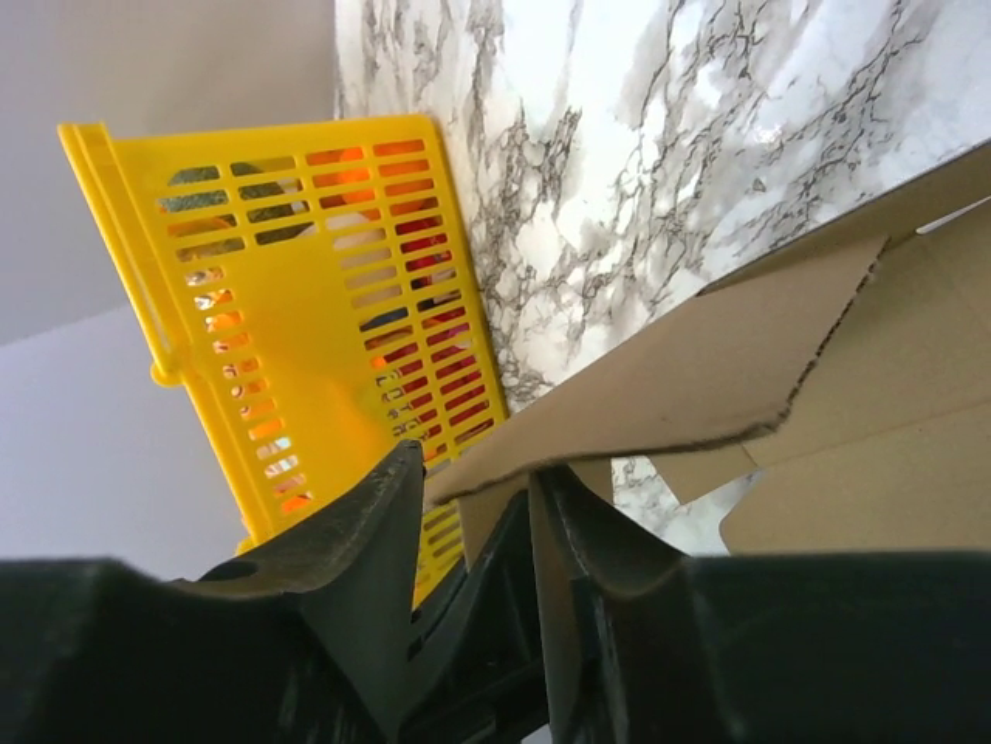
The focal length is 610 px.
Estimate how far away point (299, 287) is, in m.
0.42
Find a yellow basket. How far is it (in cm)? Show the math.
Position in the image: (294, 264)
Opposite edges: (148, 339), (459, 219)
Size in pixels = √((459 - 148)² + (339 - 219)²) = 333 px
Actual size ≈ 23.9 cm
Distance = focal length · actual size / size in pixels = 610 · 23.9 / 333 = 43.8 cm
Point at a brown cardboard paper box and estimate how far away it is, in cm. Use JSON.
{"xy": [855, 355], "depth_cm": 21.8}
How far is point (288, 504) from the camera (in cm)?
44.0
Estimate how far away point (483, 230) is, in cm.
46.8
